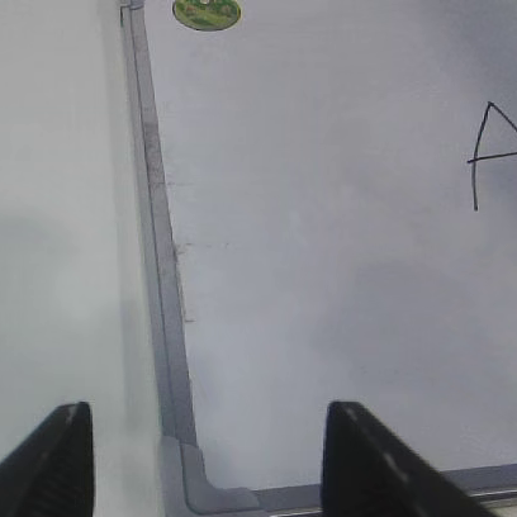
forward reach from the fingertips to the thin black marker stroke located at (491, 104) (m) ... 0.355
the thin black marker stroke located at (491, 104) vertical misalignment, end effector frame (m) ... 0.032 up
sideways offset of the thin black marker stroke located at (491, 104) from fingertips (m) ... 0.201 to the right
